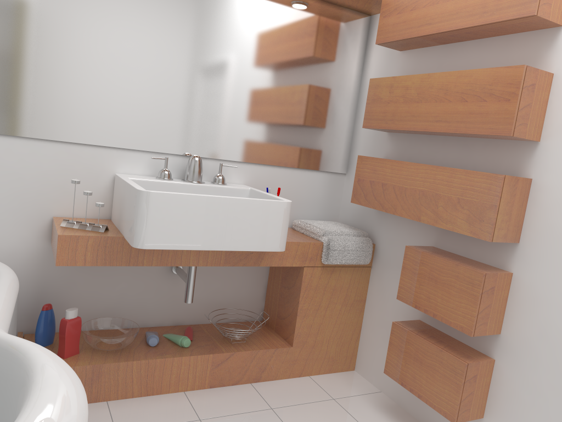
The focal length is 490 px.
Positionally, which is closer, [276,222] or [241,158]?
[276,222]

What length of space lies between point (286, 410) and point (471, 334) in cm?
88

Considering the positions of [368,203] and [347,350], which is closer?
[368,203]

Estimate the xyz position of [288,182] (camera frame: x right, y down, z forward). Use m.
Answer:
(0.04, -0.15, 2.67)

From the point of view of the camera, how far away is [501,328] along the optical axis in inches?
73.9

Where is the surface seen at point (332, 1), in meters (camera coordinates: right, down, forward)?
(0.27, -1.09, 2.55)

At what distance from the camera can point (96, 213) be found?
2233 millimetres

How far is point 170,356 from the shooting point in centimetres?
215

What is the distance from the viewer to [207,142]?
2.40m

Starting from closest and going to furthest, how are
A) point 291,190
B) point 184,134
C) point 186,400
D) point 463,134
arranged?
point 463,134 → point 186,400 → point 184,134 → point 291,190

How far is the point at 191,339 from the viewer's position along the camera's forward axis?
2.35 m

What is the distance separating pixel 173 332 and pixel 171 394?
0.34 m

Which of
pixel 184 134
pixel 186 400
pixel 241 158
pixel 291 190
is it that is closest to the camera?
pixel 186 400

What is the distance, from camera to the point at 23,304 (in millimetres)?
2158

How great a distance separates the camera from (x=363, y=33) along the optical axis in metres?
2.71

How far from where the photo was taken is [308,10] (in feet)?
8.29

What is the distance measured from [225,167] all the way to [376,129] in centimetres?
78

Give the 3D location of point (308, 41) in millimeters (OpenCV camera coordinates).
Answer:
(143, -889, 2557)

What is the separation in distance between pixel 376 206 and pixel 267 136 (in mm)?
679

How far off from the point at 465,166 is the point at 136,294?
164 centimetres

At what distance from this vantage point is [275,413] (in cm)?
213

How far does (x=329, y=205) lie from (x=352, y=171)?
24 centimetres

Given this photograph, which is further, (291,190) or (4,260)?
(291,190)
